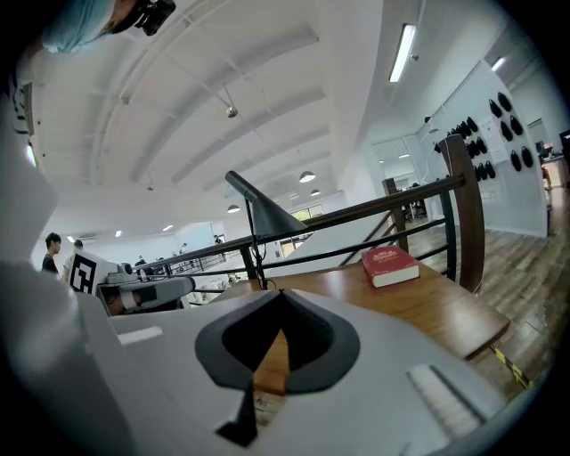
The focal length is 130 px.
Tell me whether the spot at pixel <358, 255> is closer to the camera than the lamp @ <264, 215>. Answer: No.
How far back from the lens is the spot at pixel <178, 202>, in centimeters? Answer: 500.0
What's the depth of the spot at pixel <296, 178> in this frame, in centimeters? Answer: 634.3
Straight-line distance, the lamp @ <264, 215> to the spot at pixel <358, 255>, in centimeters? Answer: 221.6
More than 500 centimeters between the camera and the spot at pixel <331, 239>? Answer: No.
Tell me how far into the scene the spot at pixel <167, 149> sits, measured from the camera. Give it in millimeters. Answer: 2657
